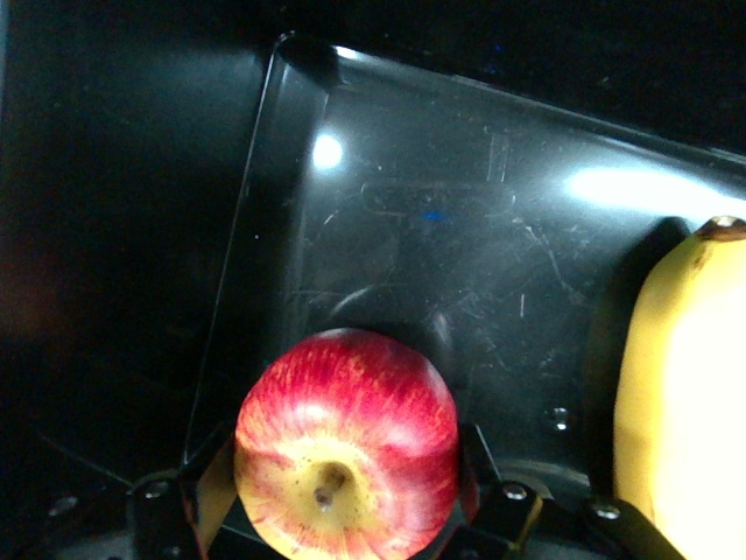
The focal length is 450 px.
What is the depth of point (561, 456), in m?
0.183
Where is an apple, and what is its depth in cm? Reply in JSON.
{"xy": [347, 448], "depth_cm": 12.3}
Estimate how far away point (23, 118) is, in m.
0.089
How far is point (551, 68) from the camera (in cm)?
13.2
